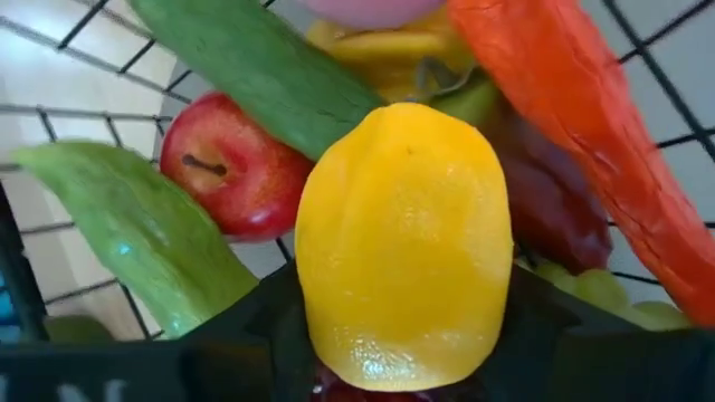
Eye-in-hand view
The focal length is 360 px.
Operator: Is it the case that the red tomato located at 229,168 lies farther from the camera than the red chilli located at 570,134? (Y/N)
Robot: Y
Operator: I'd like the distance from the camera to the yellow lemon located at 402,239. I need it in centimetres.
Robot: Looks like 7.1 cm.
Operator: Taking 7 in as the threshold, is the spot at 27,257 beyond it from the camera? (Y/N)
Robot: Y
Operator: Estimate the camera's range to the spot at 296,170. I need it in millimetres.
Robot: Depth: 161 mm.
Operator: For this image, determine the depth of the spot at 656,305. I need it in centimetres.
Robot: Estimated at 11.0 cm.
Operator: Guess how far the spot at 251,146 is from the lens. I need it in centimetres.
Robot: Close to 15.7 cm.
